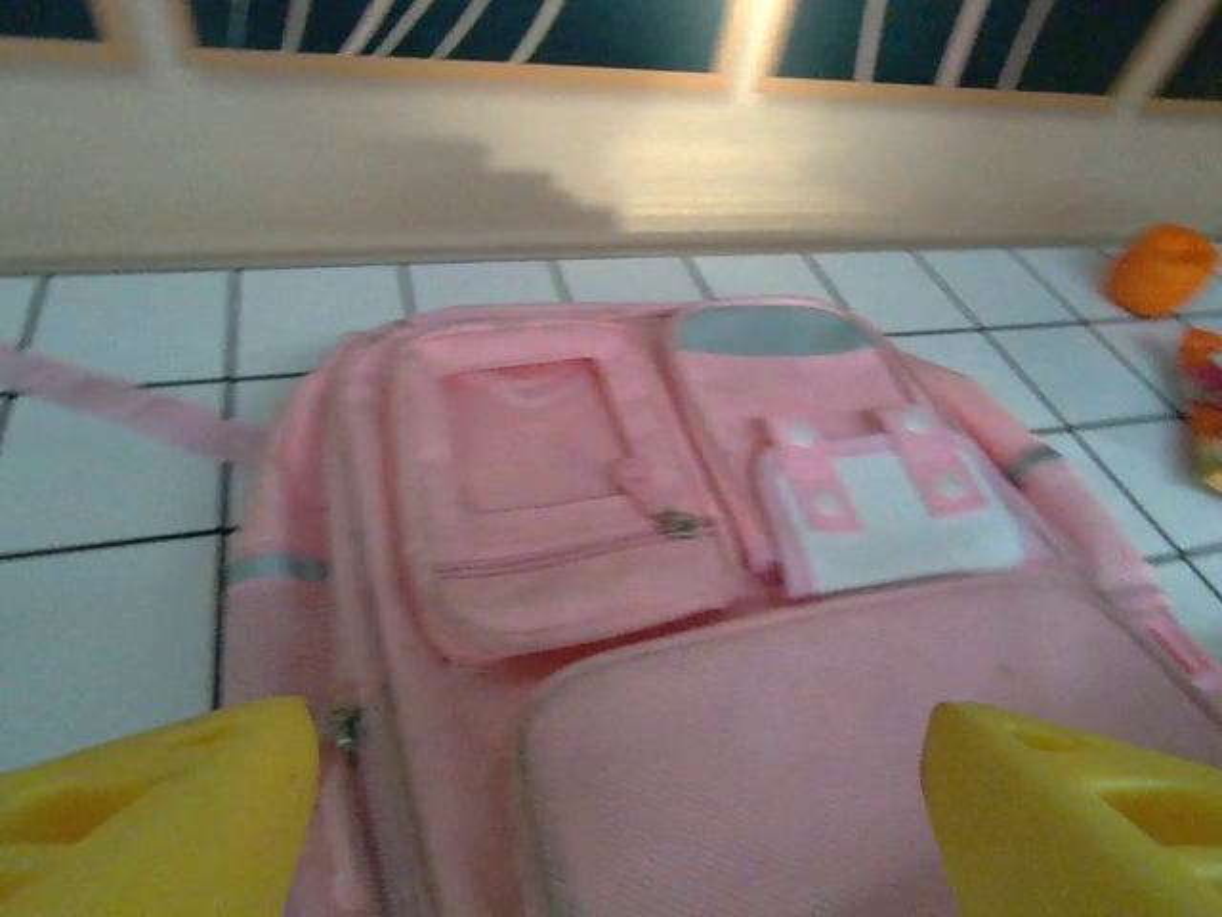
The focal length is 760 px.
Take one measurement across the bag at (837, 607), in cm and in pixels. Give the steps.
Physical span ≈ 37.9 cm
Edge pixels: (229, 610), (1165, 606)
Span in the image = sqrt((1165 - 229)^2 + (610 - 606)^2) = 936 px
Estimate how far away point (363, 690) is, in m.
0.227
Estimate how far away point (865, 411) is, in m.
0.340
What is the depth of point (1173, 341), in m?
0.580
